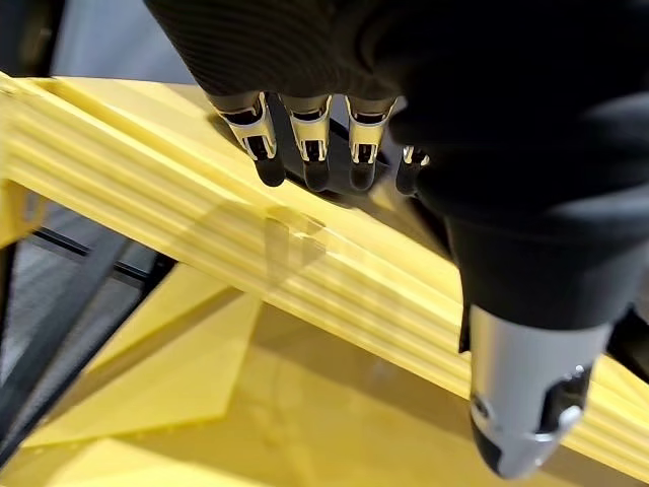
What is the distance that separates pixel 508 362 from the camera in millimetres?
67

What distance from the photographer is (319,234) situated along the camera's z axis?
15.6 cm

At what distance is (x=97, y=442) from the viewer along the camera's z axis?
29.6 cm

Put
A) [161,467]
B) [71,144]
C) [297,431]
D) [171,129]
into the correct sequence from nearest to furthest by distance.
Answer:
[71,144] < [171,129] < [161,467] < [297,431]

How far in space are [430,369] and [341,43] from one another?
6.27 inches

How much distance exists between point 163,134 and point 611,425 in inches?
11.84

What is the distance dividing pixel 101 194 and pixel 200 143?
65 millimetres

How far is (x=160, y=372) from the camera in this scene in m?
0.38

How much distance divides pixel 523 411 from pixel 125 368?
1.350 feet

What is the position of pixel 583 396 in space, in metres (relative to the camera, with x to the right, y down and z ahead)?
(0.053, 0.028, 0.067)

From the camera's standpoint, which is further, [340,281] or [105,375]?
[105,375]

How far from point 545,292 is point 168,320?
478mm

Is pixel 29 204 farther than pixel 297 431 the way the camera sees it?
No

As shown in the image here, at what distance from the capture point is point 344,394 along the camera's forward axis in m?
0.53

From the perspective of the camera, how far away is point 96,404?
1.049 feet

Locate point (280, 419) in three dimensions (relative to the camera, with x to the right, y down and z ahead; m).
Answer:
(-0.068, 0.209, 0.424)

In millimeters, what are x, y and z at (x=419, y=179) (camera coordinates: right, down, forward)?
(18, -17, 65)

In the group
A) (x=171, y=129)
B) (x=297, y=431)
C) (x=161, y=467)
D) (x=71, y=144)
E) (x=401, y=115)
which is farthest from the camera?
(x=297, y=431)

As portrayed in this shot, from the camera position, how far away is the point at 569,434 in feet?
0.62

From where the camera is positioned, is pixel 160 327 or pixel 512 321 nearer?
pixel 512 321

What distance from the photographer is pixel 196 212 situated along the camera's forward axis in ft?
0.47

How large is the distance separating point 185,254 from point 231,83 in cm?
8.7

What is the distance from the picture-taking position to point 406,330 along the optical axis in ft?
0.54
